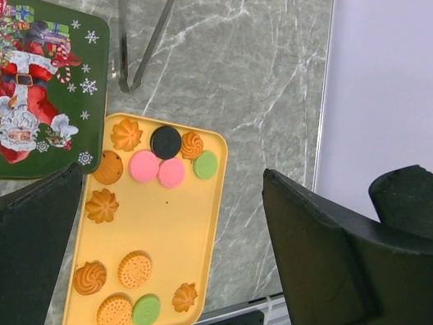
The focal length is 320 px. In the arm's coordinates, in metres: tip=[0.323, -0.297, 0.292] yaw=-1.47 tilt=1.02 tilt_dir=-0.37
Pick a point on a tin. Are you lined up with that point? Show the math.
Tin: pixel (4, 76)
Going straight down, the gripper lands at: (52, 148)
Offset right in the image ≈ -0.043 m
Offset up in the image ≈ 0.067 m
Image right, in the arm's axes = (cos(yaw), sin(yaw)) = (cos(-1.47), sin(-1.47)) = (0.101, -0.995)
Image up, in the arm's axes = (-sin(yaw), cos(yaw)) = (0.995, 0.101)
Move = offset right × image right + offset up × image up = -0.043 × (0.101, -0.995) + 0.067 × (0.995, 0.101) = (0.062, 0.050) m
Target = tip + move = (0.323, -0.297) + (0.062, 0.050) = (0.385, -0.247) m
Length of the move = √(0.062² + 0.050²) = 0.080 m
Lined up (within 0.02 m)? 0.080 ≥ 0.02, so no
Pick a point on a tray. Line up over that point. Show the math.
Tray: pixel (167, 232)
Going straight down, the gripper lands at: (52, 148)
Offset right in the image ≈ 0.179 m
Offset up in the image ≈ -0.132 m
Image right, in the arm's axes = (cos(yaw), sin(yaw)) = (cos(-1.47), sin(-1.47)) = (0.101, -0.995)
Image up, in the arm's axes = (-sin(yaw), cos(yaw)) = (0.995, 0.101)
Move = offset right × image right + offset up × image up = 0.179 × (0.101, -0.995) + (-0.132) × (0.995, 0.101) = (-0.113, -0.191) m
Target = tip + move = (0.323, -0.297) + (-0.113, -0.191) = (0.210, -0.488) m
Length of the move = √((-0.113)² + (-0.191)²) = 0.222 m
Lined up already (within 0.02 m)? 0.222 ≥ 0.02, so no
